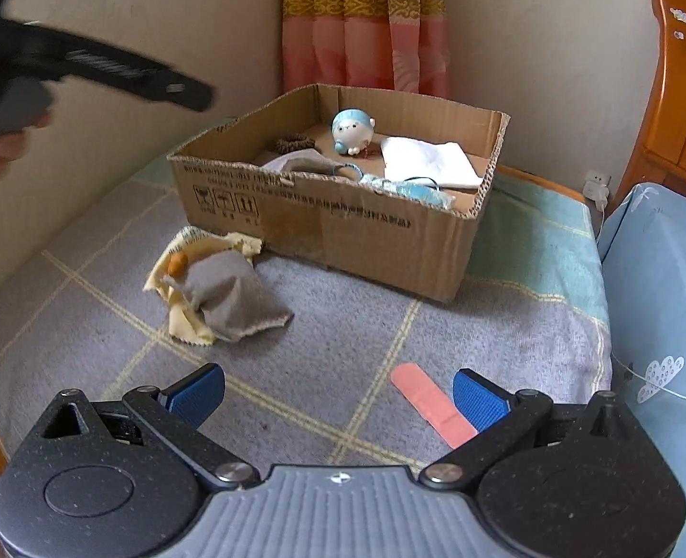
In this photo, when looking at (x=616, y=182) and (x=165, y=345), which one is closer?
(x=165, y=345)

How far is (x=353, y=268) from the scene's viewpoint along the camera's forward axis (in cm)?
26.0

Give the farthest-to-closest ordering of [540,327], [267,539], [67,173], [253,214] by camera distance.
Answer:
[67,173] > [253,214] > [540,327] > [267,539]

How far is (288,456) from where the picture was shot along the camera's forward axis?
0.176 metres

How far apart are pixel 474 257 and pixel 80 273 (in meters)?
0.370

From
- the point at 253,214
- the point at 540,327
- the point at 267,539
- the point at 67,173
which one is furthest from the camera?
the point at 67,173

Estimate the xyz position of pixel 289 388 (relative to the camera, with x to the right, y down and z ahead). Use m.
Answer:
(-0.032, 0.066, 0.207)

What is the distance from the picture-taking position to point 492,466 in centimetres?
5.8

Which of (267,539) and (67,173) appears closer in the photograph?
(267,539)

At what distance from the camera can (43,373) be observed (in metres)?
0.202

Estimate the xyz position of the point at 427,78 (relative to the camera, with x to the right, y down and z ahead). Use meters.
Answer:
(0.198, -0.468, 0.719)

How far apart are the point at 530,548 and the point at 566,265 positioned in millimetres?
301

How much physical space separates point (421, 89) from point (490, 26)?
1.247 ft

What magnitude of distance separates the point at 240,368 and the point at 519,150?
110.7cm

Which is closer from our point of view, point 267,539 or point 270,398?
point 267,539

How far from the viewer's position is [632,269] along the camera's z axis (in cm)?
64.1

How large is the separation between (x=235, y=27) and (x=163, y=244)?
0.489 metres

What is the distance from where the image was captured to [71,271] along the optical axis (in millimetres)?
285

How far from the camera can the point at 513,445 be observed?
2.50 inches

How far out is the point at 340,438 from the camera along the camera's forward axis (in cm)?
18.4

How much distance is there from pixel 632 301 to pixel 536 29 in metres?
0.775

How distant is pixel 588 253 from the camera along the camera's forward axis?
11.43 inches

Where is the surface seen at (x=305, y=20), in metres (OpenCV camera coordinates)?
(-0.077, -0.541, 0.598)
